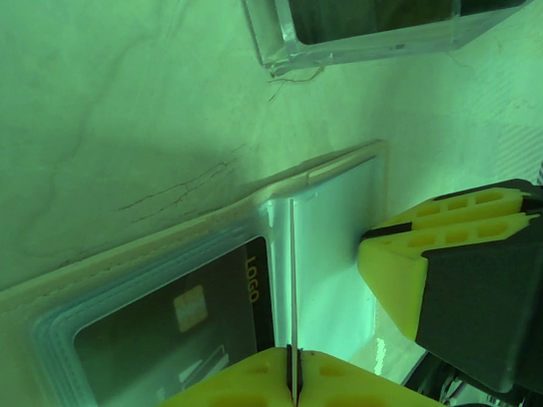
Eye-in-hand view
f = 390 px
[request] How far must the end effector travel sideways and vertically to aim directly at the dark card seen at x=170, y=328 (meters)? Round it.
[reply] Left: 0.03m; up: 0.01m
